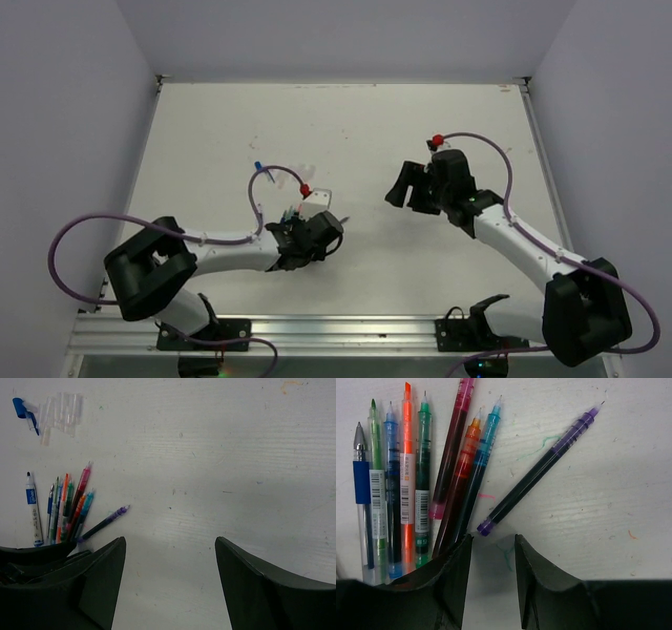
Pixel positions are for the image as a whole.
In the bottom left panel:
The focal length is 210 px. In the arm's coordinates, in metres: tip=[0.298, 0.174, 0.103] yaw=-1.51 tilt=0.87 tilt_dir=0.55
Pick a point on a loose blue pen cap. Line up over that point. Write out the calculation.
Loose blue pen cap: at (20, 407)
Where the gripper would land: (211, 513)
Offset right in the image: about -0.339 m
Offset up in the image: about 0.161 m
Image right, in the arm's axes = (cos(yaw), sin(yaw)) = (cos(-1.51), sin(-1.51)) = (0.061, -0.998)
Image up, in the arm's axes = (-sin(yaw), cos(yaw)) = (0.998, 0.061)
Move = offset right * image right + offset up * image up = -0.339 * (0.061, -0.998) + 0.161 * (0.998, 0.061) = (0.140, 0.348) m
New position = tip + move = (0.298, 0.174) + (0.140, 0.348) = (0.438, 0.522) m
Length of the move = sqrt(0.140^2 + 0.348^2) = 0.375 m
Lined up to begin with (within 0.02 m)? 0.375 >= 0.02, so no
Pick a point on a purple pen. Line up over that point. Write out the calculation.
Purple pen: at (101, 522)
Where the gripper would land: (211, 513)
Offset right in the image: about -0.166 m
Offset up in the image: about -0.026 m
Image right, in the arm's axes = (cos(yaw), sin(yaw)) = (cos(-1.51), sin(-1.51)) = (0.061, -0.998)
Image up, in the arm's axes = (-sin(yaw), cos(yaw)) = (0.998, 0.061)
Move = offset right * image right + offset up * image up = -0.166 * (0.061, -0.998) + (-0.026) * (0.998, 0.061) = (-0.036, 0.164) m
New position = tip + move = (0.298, 0.174) + (-0.036, 0.164) = (0.262, 0.338) m
Length of the move = sqrt((-0.036)^2 + 0.164^2) = 0.168 m
Lined up to begin with (within 0.02 m)? 0.168 >= 0.02, so no
